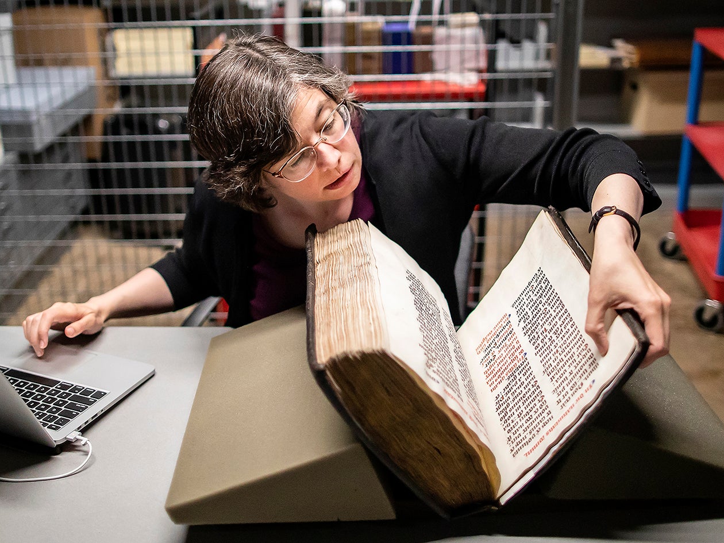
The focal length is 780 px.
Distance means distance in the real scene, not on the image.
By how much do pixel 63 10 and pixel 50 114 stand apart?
3.05ft

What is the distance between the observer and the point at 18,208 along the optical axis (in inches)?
113

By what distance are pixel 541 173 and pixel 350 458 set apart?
60 cm

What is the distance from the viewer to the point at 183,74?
8.50ft

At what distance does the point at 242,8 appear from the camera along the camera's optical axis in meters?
3.04

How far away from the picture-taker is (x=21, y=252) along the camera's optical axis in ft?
9.29

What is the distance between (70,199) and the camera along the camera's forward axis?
315cm

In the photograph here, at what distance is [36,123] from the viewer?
2.59 meters

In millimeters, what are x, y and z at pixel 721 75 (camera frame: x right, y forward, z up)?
(1498, 3345, 819)

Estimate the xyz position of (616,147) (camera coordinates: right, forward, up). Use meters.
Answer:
(0.33, 1.04, 0.16)

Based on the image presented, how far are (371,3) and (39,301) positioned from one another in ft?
5.42

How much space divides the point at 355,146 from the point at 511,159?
9.6 inches

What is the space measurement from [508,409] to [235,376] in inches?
12.3

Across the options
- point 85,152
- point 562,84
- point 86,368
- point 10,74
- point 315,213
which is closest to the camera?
point 86,368

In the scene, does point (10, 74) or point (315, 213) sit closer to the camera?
point (315, 213)

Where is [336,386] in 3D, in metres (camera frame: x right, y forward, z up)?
(-0.02, 0.64, -0.09)

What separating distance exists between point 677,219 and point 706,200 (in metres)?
0.74

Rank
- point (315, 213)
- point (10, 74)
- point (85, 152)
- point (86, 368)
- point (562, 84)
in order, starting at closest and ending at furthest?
point (86, 368) < point (315, 213) < point (562, 84) < point (10, 74) < point (85, 152)

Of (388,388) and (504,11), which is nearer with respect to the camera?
(388,388)

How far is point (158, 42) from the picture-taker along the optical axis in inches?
106

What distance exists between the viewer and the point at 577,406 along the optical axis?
0.65m

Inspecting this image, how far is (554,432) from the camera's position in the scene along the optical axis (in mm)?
669
